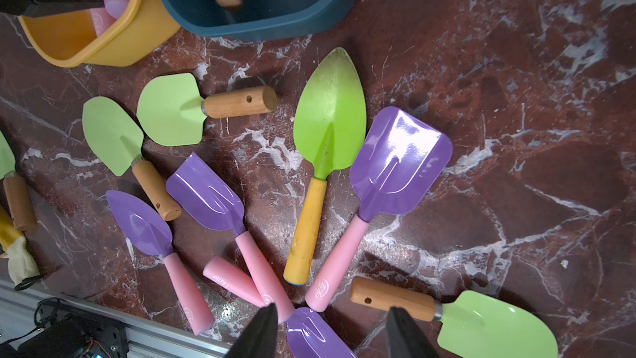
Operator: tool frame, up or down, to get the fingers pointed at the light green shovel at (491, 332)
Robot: Move down.
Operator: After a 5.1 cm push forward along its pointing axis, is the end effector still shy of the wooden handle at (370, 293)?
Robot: Yes
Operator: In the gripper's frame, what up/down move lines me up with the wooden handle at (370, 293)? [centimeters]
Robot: The gripper should go 10.5 cm down.
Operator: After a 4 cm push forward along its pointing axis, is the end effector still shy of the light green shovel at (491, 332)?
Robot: Yes
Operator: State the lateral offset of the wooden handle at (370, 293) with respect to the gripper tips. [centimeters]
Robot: Something like 3.7 cm to the right.
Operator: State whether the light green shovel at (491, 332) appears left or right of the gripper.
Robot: Right!
